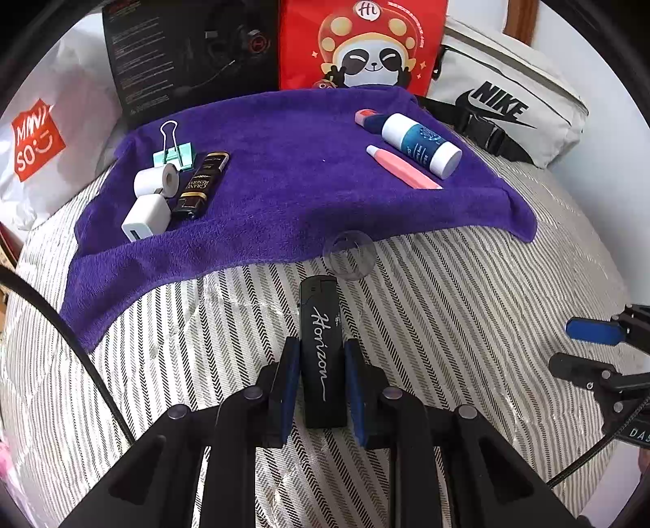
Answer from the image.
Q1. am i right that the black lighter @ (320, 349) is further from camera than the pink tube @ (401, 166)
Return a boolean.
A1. false

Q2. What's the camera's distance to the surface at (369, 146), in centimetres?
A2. 20.4 cm

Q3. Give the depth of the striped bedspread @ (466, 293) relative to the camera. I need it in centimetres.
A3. 14.8 cm

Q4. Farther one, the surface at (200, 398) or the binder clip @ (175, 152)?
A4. the binder clip @ (175, 152)

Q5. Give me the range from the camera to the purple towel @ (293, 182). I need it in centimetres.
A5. 18.3 cm

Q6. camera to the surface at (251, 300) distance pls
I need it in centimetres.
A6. 13.9 cm

